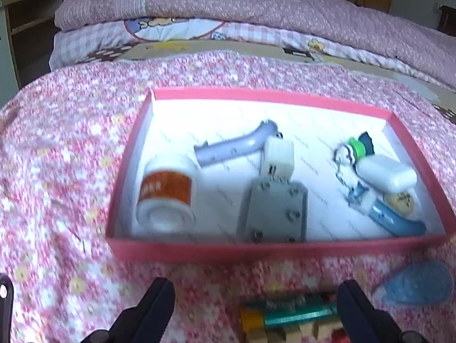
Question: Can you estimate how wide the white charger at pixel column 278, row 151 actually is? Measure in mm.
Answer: I'd put it at 26 millimetres.

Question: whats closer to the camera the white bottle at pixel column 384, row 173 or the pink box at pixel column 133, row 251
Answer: The pink box sits closer.

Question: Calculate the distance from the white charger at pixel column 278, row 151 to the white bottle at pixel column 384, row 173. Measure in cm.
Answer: 9.5 centimetres

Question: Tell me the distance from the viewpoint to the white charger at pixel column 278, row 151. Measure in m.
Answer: I'd estimate 0.216 metres.

